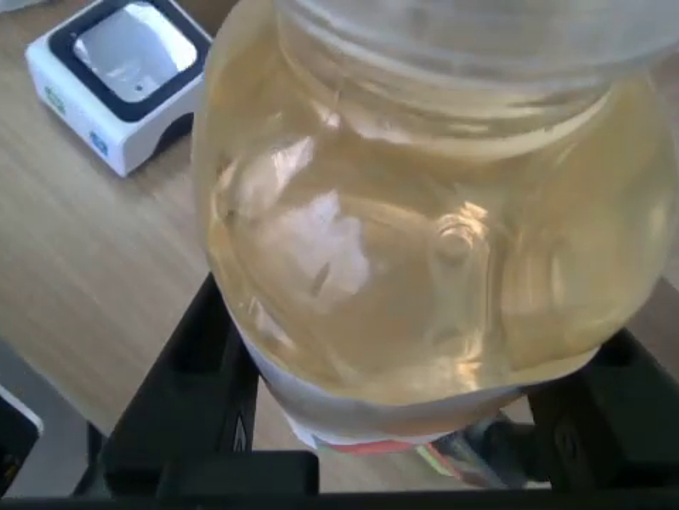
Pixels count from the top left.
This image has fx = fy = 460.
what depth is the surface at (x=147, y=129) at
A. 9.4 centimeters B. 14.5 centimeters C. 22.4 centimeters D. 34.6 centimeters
D
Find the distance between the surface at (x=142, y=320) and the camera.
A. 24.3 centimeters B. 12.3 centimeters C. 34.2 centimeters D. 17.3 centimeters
C
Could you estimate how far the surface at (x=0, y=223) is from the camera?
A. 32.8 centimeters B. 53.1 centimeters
A
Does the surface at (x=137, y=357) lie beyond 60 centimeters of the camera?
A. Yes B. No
B
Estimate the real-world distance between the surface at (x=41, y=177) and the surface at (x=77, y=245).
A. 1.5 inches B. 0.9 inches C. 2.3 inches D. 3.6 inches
C
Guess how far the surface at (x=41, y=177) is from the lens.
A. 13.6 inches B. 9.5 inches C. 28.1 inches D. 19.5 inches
A
